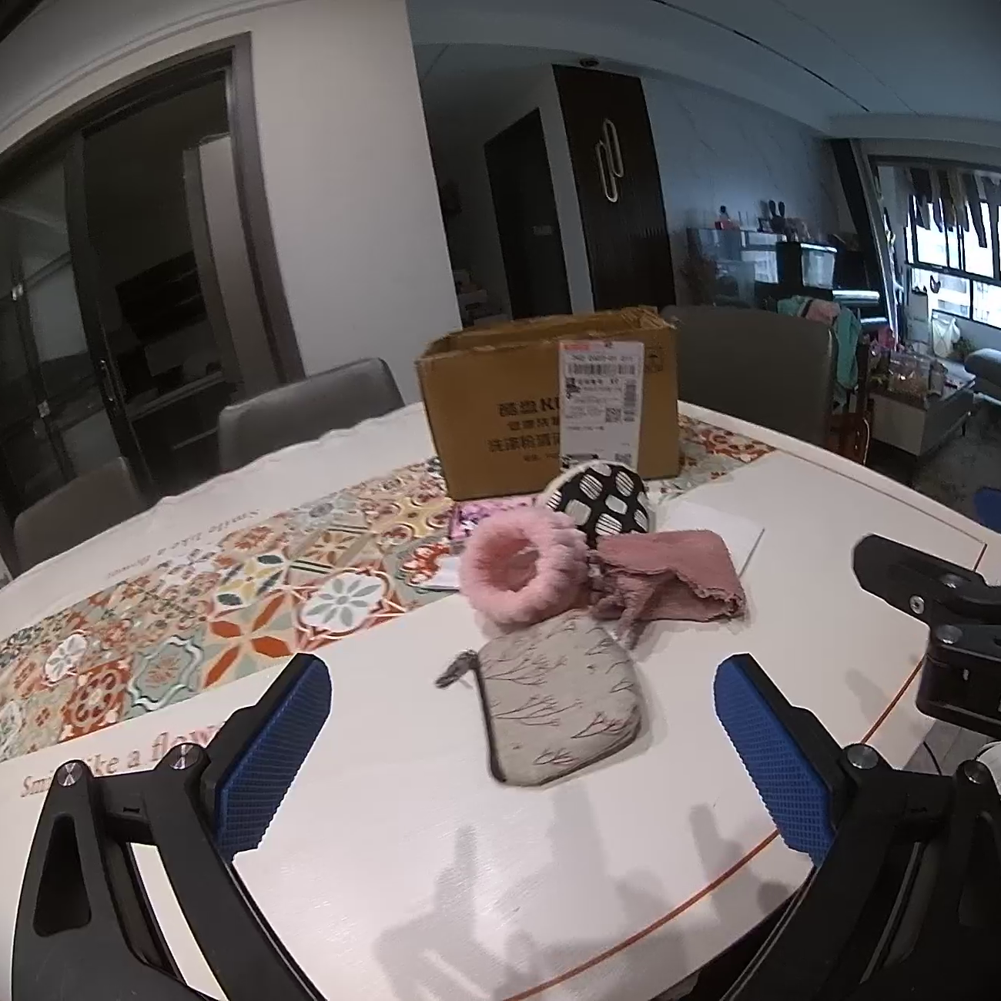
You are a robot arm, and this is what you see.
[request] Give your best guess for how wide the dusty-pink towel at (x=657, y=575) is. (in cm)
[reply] 5.7 cm
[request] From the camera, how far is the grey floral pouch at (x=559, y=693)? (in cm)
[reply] 23.4 cm
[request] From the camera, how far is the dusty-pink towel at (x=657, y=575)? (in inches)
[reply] 10.9 in
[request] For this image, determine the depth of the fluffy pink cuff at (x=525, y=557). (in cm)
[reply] 29.6 cm
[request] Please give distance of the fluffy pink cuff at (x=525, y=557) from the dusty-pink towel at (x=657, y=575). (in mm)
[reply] 83 mm
